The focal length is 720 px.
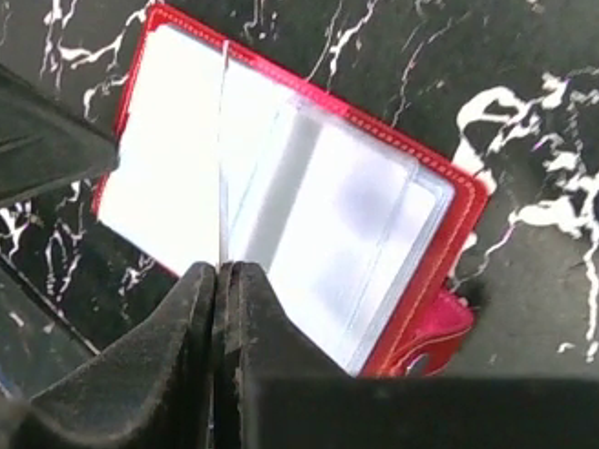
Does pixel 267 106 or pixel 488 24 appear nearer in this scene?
pixel 488 24

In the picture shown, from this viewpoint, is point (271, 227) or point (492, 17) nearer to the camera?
point (492, 17)

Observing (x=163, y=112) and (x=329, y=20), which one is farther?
(x=163, y=112)

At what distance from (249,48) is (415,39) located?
0.224 feet

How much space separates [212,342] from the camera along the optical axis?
113 millimetres

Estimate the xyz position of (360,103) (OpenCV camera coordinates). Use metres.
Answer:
(0.021, -0.043, 0.256)

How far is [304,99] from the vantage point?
10.35 inches

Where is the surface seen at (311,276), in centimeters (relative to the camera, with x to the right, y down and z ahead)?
(0.4, 1.9, 27.1)

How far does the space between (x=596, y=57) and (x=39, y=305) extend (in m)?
0.300

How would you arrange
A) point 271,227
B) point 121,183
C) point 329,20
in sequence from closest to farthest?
point 329,20 < point 271,227 < point 121,183

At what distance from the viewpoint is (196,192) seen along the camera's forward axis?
11.50 inches

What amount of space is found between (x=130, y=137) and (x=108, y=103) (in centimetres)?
2.8

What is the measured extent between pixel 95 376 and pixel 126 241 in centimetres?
25.7

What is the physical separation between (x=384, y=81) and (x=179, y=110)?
0.087m

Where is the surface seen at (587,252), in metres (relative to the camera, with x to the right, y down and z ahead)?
(0.088, 0.008, 0.226)

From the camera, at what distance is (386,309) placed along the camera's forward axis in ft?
0.841

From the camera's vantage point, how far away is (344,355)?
26.9cm

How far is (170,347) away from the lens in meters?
0.094

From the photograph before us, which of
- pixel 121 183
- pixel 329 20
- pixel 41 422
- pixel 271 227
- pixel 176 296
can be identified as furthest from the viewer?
pixel 121 183

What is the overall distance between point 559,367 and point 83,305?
0.229 meters

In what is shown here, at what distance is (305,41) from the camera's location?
0.861 ft

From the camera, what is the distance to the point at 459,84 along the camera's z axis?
0.775 ft

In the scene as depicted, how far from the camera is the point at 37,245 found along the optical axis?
370 millimetres
